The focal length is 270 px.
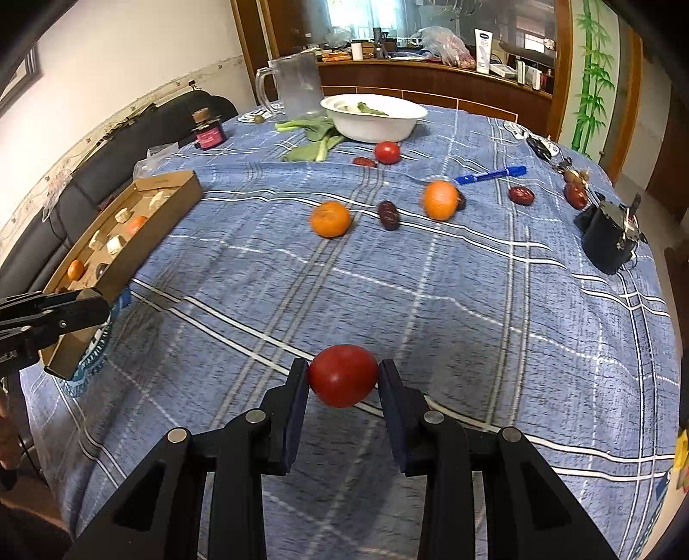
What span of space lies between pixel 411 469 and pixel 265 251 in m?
0.20

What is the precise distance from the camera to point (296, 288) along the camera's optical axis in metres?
0.19

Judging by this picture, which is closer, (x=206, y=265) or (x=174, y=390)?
(x=174, y=390)

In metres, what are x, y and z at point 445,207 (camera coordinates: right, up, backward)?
(0.088, 0.075, -0.202)

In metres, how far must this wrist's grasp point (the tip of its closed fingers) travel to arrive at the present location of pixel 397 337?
0.05

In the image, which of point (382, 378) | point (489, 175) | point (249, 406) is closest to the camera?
point (382, 378)

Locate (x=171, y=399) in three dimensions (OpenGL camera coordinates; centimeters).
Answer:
(-12.0, -7.3, -15.0)

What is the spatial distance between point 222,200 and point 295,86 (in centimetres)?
26.3

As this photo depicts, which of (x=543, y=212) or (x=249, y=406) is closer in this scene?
(x=249, y=406)

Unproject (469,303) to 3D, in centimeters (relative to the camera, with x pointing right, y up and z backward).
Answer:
(9.0, -0.5, -16.9)

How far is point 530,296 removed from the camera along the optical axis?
16.4cm

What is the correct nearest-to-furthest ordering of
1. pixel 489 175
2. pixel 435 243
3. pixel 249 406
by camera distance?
pixel 249 406 → pixel 435 243 → pixel 489 175

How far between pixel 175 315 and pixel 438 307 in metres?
0.21

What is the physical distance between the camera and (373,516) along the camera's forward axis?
0.10m

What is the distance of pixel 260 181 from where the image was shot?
29.8 centimetres

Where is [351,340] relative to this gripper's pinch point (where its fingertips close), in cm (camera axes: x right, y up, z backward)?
(0.6, 0.9, -3.6)

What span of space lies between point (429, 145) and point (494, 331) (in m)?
0.28

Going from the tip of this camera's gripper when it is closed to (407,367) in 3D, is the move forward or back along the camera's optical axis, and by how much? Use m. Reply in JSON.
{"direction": "forward", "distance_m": 0.021}

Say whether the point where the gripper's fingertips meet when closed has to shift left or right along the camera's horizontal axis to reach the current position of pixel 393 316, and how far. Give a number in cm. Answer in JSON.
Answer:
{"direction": "right", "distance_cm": 3.4}

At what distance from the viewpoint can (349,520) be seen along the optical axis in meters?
0.10

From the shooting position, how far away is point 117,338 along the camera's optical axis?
0.604 ft

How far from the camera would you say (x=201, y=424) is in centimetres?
13.9

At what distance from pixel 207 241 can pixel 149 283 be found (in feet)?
0.25

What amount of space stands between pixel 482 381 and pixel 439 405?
0.03 meters

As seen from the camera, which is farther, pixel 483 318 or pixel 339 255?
pixel 339 255

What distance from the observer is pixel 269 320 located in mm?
180

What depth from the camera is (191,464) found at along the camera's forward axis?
0.06 meters
